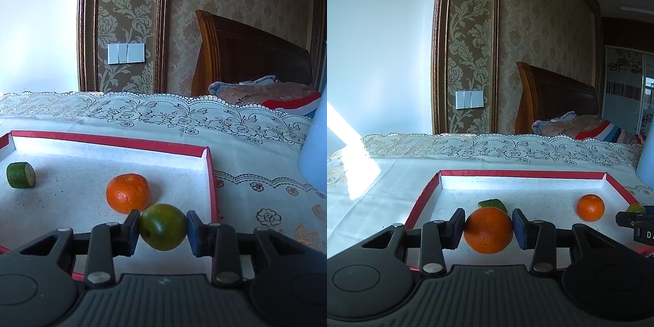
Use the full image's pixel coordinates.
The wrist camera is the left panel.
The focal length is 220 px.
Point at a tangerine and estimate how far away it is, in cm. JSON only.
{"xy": [128, 193], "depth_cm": 20.6}
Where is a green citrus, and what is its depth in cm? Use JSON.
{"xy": [163, 231], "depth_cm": 12.5}
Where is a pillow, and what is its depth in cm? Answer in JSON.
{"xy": [264, 94], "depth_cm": 109.2}
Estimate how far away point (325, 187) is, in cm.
25.6
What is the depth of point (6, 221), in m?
0.191
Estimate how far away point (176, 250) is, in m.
0.187
